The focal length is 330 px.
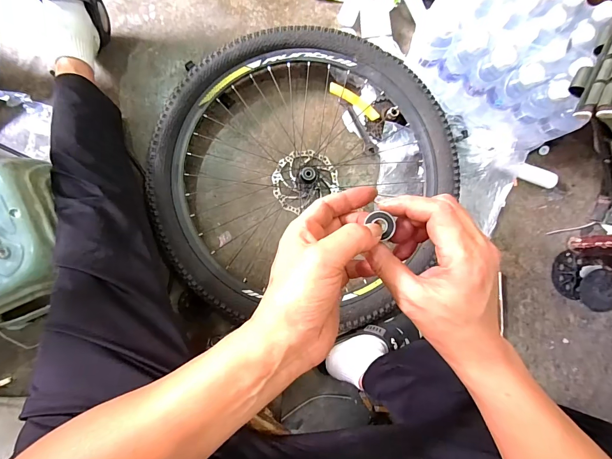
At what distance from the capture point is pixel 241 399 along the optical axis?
0.750 feet

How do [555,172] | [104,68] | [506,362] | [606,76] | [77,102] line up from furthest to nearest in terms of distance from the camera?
[555,172], [104,68], [77,102], [606,76], [506,362]

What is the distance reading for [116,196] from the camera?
55.0 cm

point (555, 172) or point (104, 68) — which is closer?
point (104, 68)

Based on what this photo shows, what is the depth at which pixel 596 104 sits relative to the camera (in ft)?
1.749

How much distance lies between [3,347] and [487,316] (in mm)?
911

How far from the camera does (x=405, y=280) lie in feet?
0.836

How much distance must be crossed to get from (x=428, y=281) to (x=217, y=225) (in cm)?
57.2

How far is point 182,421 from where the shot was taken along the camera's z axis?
0.712 ft

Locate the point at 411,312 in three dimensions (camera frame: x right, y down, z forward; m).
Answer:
(0.082, 0.065, 0.254)

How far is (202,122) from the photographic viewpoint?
745mm

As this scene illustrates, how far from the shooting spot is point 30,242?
505 mm

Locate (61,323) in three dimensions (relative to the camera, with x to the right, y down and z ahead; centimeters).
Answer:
(-30.4, 11.8, 40.7)

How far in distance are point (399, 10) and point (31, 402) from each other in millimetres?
1017

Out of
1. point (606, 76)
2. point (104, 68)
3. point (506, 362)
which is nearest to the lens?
point (506, 362)

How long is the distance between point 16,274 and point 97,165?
213mm

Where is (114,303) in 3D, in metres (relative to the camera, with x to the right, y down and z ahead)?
(-0.257, 0.099, 0.438)

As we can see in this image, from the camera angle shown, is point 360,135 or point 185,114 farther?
point 360,135

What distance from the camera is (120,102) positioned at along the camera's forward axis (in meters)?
0.755

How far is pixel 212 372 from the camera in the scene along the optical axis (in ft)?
0.746

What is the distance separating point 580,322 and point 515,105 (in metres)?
0.555

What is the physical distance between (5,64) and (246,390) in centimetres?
90.4

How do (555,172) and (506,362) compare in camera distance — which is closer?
(506,362)
